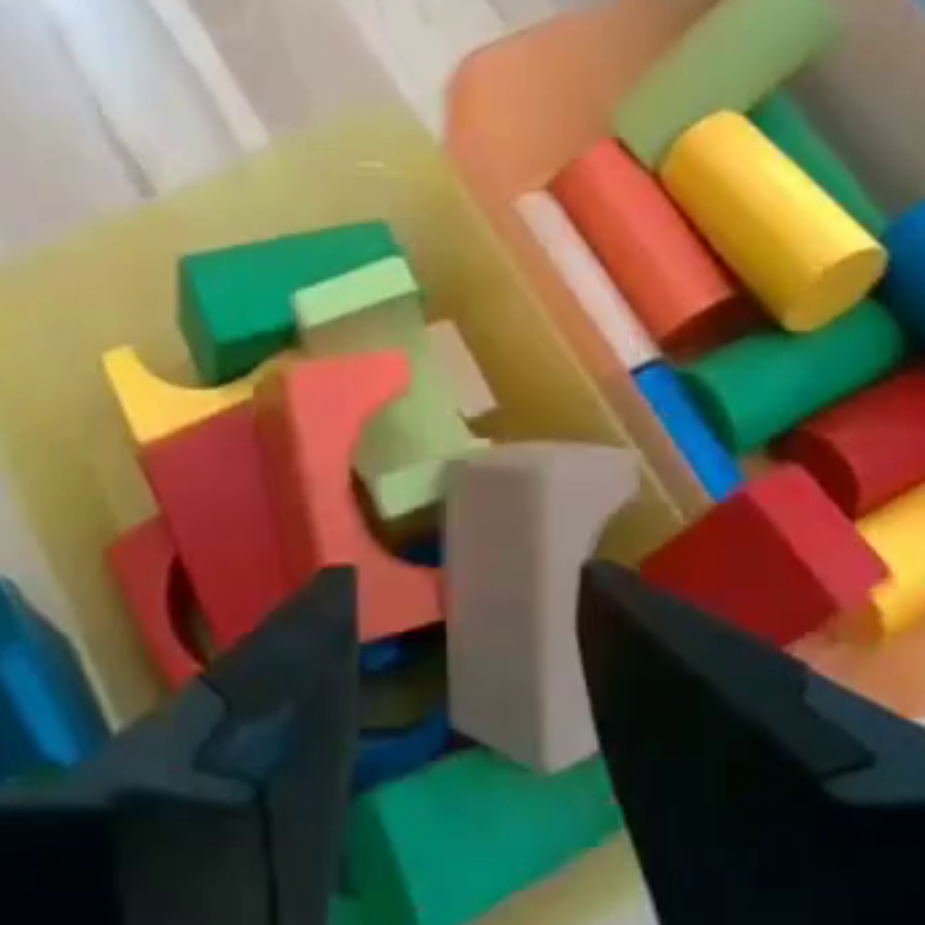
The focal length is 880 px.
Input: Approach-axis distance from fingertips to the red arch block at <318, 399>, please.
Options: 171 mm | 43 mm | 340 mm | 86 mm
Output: 86 mm
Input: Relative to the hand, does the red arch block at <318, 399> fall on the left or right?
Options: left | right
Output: left
